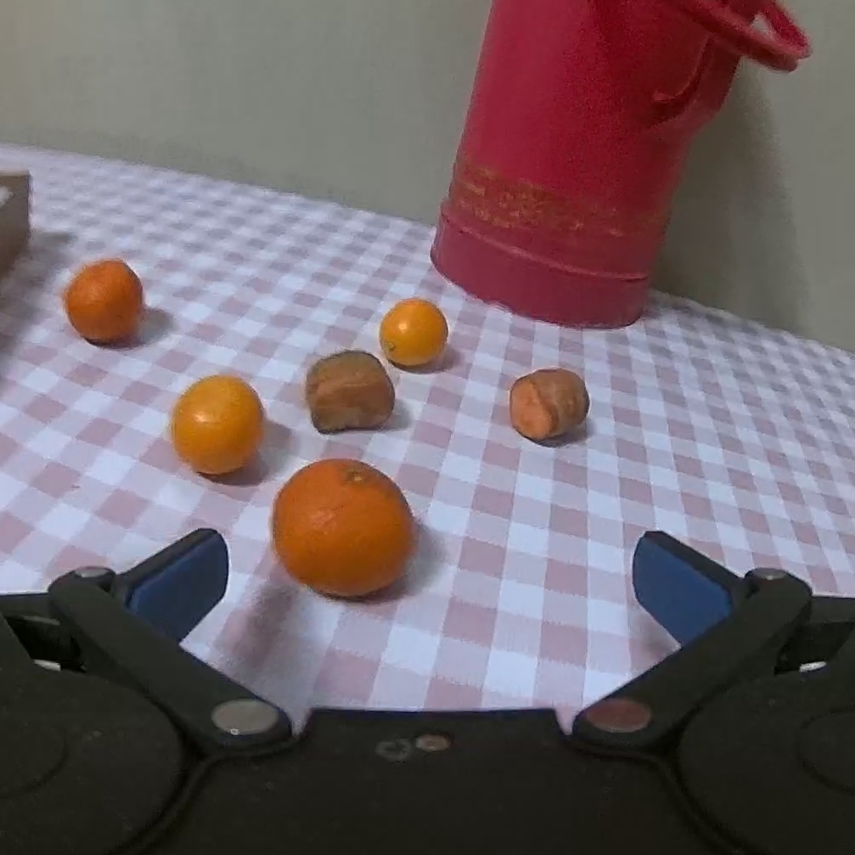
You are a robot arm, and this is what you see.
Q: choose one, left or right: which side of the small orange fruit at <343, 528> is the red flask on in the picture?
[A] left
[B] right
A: B
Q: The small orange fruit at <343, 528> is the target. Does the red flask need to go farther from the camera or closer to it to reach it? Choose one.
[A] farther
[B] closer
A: B
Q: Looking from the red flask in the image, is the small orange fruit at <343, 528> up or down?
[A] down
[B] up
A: A
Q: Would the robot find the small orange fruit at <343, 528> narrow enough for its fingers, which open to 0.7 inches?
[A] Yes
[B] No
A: B
